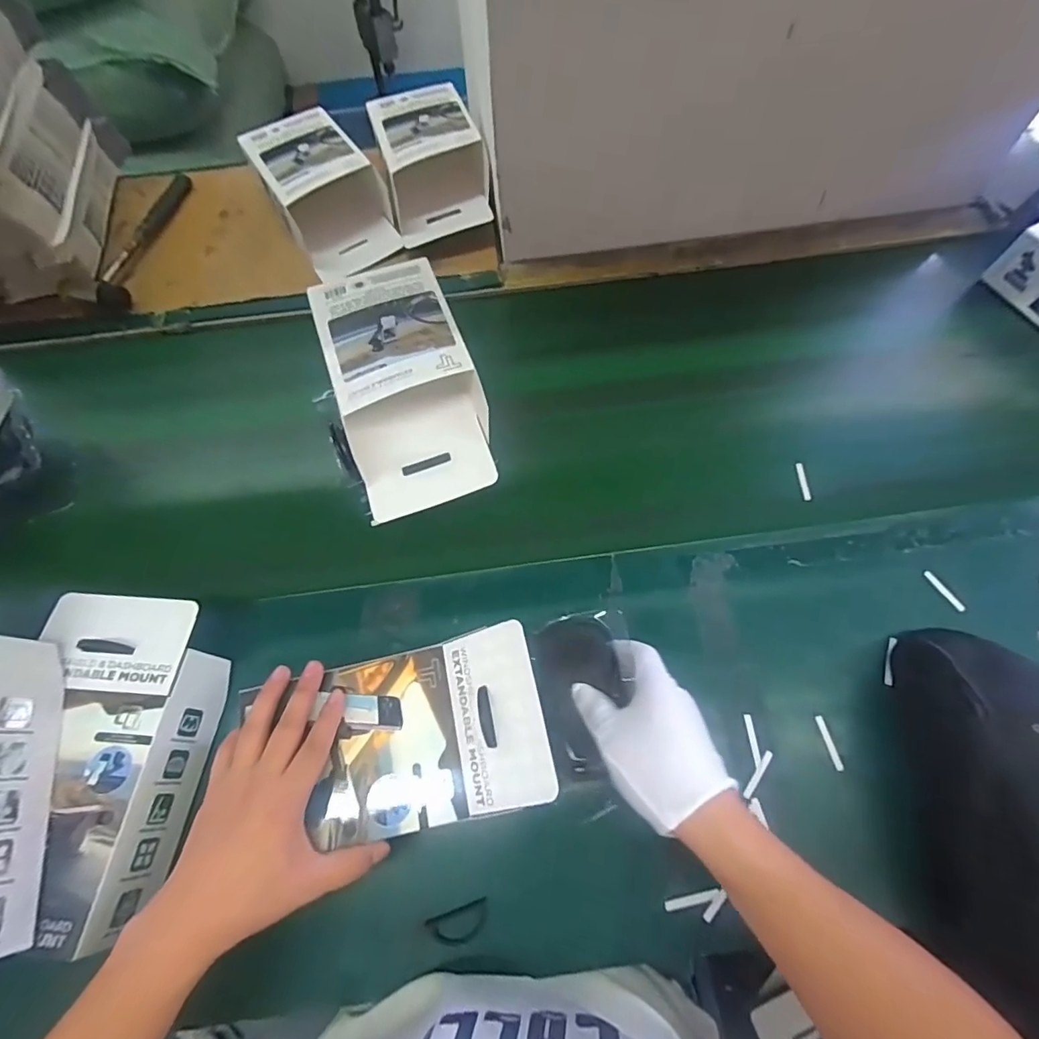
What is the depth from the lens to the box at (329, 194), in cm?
72.1
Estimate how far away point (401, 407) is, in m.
0.475
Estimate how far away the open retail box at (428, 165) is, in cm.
73.9
